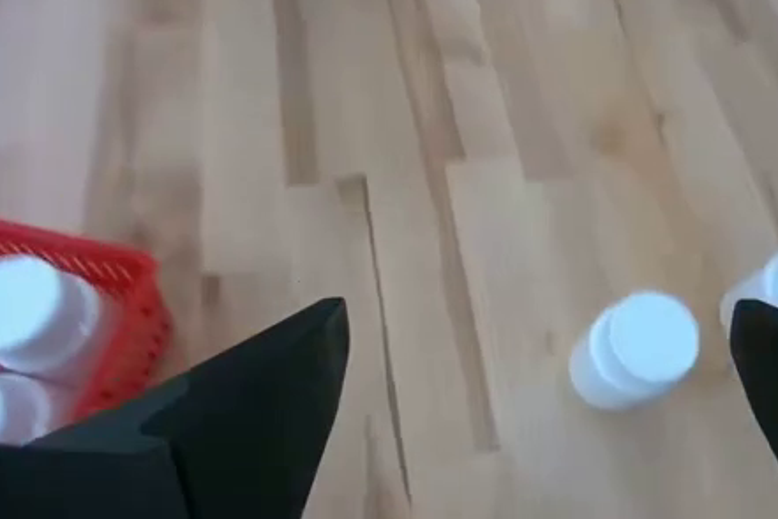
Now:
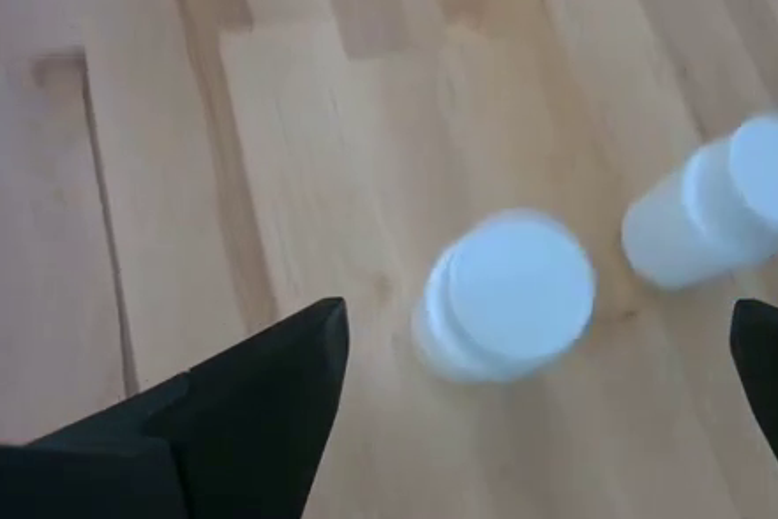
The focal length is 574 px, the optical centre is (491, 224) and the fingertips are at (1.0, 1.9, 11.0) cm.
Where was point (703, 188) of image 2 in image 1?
[776, 284]
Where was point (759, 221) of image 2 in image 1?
out of view
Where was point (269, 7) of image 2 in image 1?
[475, 147]
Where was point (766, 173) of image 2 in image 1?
out of view
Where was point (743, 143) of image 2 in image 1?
out of view
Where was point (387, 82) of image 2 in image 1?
[553, 198]
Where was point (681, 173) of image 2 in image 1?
[763, 272]
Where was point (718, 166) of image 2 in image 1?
out of view
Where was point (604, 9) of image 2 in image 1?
[708, 146]
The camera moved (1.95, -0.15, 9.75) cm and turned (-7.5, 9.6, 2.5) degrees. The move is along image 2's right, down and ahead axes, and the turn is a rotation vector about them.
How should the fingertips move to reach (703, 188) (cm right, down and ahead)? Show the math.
Same point in image 1: (776, 284)
Lens distortion: small, but the parallax is too slight for a reliable depth
Depth by eye ≈ 16.8 cm
Right of the camera = (x - centre x) × depth / focal length = (703 - 491) × 16.8 / 574 = 6.2 cm
Down from the camera = (y - centre y) × depth / focal length = (188 - 224) × 16.8 / 574 = -1.1 cm
From the fingertips = (right, down, depth) - fingertips = (6.2, -1.1, 16.8) - (1.0, 1.9, 11.0) = (5.2, -3.0, 5.8) cm
Would the fingertips close on that exact spot? no
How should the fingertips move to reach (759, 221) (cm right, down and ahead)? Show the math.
Same point in image 1: out of view, so can't triangulate
Depth by eye ≈ 15.7 cm
Right of the camera = (x - centre x) × depth / focal length = (759 - 491) × 15.7 / 574 = 7.3 cm
Down from the camera = (y - centre y) × depth / focal length = (221 - 224) × 15.7 / 574 = -0.1 cm
From the fingertips = (right, down, depth) - fingertips = (7.3, -0.1, 15.7) - (1.0, 1.9, 11.0) = (6.3, -2.0, 4.7) cm
Would the fingertips close on that exact spot? no
